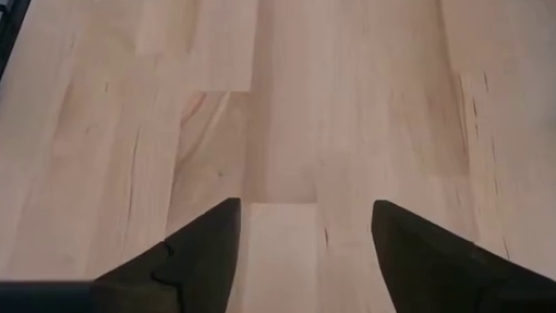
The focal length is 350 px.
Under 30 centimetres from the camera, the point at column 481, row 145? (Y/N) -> Y
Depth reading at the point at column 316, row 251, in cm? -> 20.6 centimetres
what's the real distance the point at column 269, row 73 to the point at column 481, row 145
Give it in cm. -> 14.6 centimetres
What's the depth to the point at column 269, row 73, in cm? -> 25.1 centimetres
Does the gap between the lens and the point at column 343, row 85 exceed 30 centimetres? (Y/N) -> N
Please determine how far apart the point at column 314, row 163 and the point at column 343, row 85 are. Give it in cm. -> 6.0 centimetres
